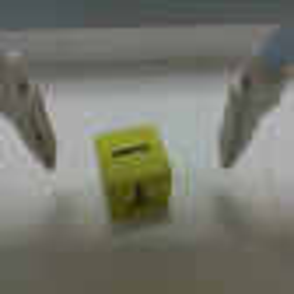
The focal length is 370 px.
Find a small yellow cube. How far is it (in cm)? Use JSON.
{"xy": [134, 169], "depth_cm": 17.6}
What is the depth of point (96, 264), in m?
0.185
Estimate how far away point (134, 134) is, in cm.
19.1
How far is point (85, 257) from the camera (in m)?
0.187
